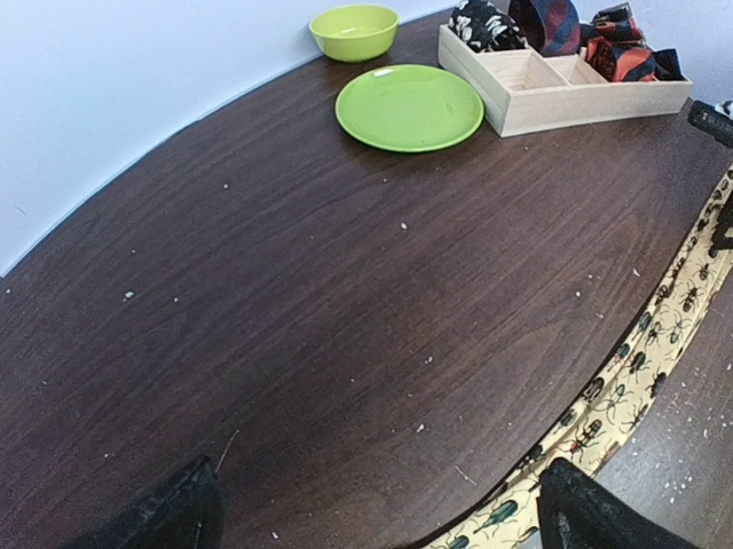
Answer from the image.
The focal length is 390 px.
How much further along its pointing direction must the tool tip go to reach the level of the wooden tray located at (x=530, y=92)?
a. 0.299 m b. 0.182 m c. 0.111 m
a
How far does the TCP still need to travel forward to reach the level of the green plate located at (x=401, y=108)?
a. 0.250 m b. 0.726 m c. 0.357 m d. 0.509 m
c
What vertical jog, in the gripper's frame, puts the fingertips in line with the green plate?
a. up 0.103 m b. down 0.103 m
a
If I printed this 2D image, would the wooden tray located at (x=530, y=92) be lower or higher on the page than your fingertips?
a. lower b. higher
b
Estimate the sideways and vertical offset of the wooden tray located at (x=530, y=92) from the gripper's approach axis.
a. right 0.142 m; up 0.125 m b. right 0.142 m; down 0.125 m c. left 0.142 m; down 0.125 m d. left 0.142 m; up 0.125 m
a
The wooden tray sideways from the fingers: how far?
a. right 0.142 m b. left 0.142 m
a
